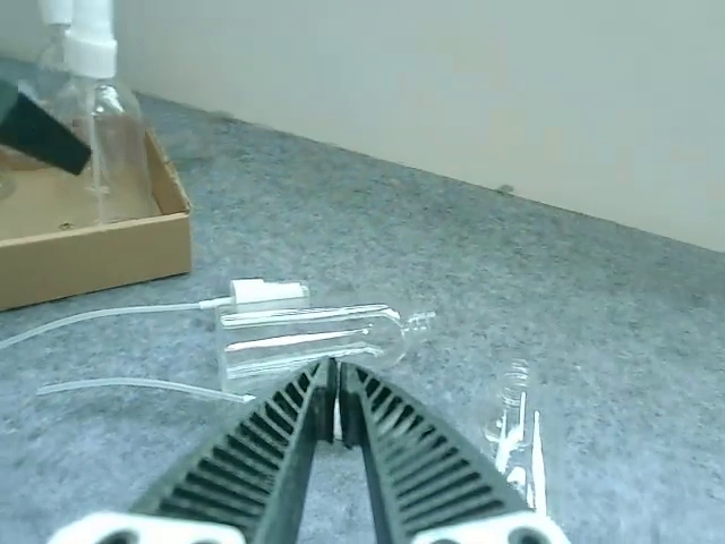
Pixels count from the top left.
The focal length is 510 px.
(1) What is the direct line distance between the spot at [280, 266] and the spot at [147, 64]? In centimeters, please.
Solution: 28.5 cm
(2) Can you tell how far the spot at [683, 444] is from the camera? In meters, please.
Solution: 0.262 m
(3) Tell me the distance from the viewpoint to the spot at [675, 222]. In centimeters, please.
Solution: 42.5 cm
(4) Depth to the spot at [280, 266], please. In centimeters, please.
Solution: 32.0 cm
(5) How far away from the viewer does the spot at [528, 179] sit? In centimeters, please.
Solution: 43.8 cm
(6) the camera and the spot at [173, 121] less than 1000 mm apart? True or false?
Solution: true
